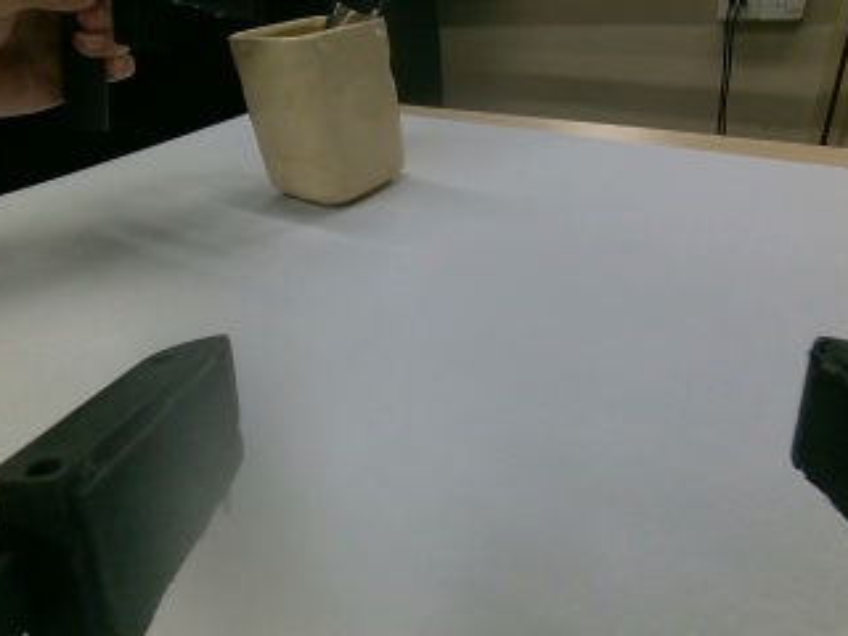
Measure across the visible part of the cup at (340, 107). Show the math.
True size ≈ 9.7 cm
Edges: (254, 125), (397, 96)
Size in pixels = √((397 − 254)² + (125 − 96)²) = 146 px
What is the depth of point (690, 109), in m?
1.405
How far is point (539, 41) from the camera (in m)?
1.518
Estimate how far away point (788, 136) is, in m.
1.332
